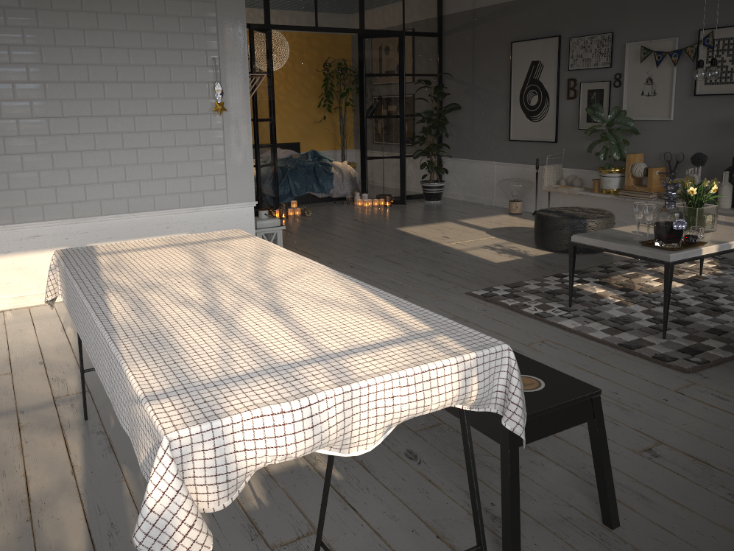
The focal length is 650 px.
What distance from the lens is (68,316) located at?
4.41 meters

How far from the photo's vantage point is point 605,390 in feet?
10.3

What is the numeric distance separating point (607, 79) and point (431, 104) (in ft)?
9.80

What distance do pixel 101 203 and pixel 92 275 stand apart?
2.70m

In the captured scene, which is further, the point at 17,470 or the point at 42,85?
the point at 42,85

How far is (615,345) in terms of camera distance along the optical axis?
12.0 feet

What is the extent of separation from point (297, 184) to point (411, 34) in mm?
2654

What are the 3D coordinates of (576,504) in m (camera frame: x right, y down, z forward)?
(0.72, 0.78, 2.28)

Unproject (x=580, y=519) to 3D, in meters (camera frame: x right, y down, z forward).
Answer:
(0.70, 0.80, 2.19)

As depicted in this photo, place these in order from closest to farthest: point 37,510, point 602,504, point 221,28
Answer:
point 602,504 < point 37,510 < point 221,28

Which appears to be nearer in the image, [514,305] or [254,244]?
[254,244]

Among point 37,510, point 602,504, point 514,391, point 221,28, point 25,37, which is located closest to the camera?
point 514,391

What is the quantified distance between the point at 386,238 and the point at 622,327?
10.5 feet

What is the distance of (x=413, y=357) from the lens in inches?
58.7

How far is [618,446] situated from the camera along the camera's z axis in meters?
2.63

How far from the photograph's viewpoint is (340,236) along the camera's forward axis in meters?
6.90

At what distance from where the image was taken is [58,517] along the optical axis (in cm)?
226

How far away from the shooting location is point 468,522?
2.19 m

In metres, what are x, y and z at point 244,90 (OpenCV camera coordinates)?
(-0.98, -1.47, 5.11)

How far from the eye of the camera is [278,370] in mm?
1434

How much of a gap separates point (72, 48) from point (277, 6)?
4.01 metres

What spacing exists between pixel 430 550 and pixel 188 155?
377cm

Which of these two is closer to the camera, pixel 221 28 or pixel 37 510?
pixel 37 510
